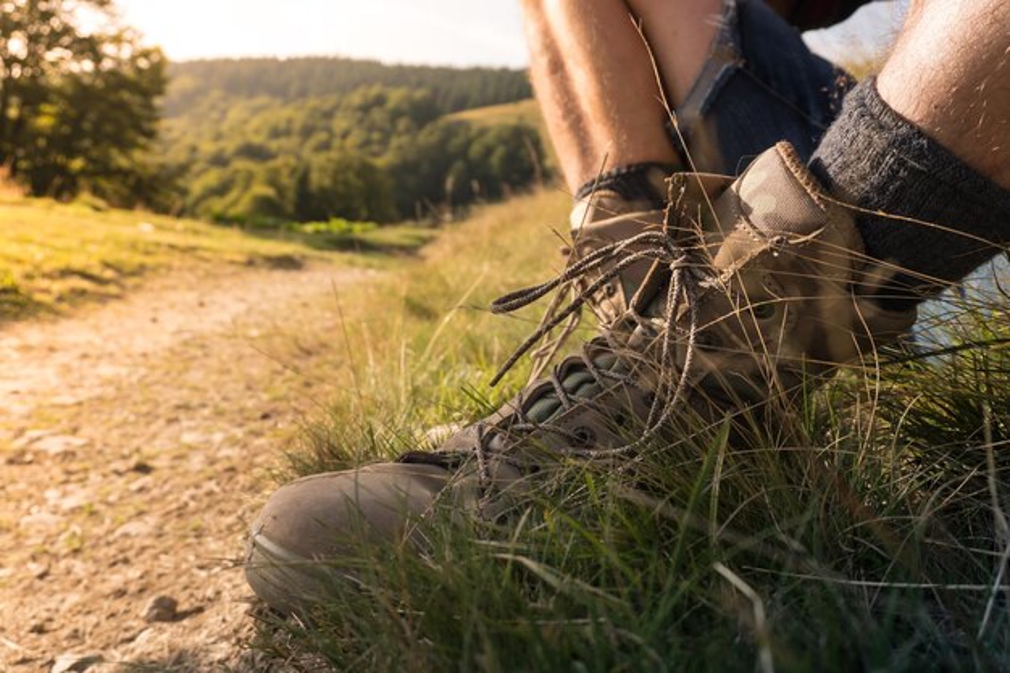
What's the overall length of the brown hiking boot seen at (630, 376)? Use a full sentence. The longest visible dimension of the brown hiking boot seen at (630, 376) is 28.5 cm.
From the brown hiking boot seen at (630, 376), how far is the knotted shoelace seen at (607, 344)? Use a full sentence. The distance of the brown hiking boot seen at (630, 376) from the knotted shoelace seen at (607, 344) is about 3.6 cm.
The brown hiking boot seen at (630, 376) — depth? Use a full sentence. Measured from the camera, the brown hiking boot seen at (630, 376) is 53.7 cm away.
